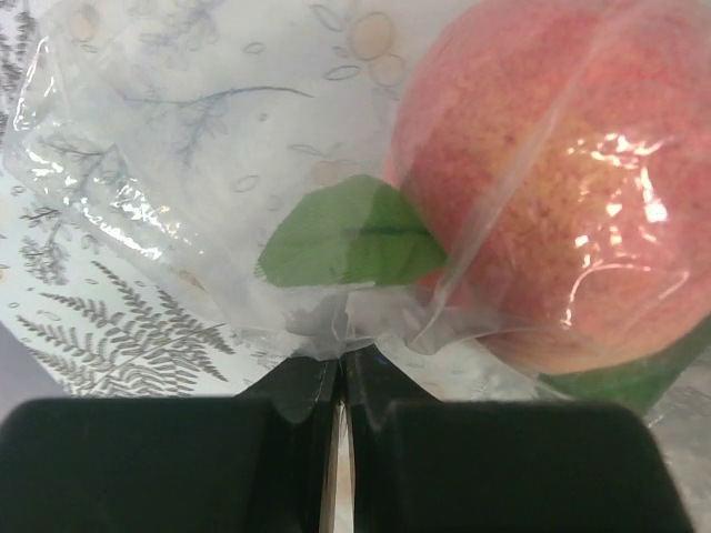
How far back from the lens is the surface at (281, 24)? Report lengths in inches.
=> 5in
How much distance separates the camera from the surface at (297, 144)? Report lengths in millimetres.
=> 140mm
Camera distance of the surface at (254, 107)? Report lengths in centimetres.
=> 14cm
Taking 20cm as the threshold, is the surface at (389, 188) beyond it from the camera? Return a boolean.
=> False
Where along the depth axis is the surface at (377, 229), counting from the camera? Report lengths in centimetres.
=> 13cm
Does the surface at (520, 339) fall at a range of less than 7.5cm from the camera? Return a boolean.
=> False
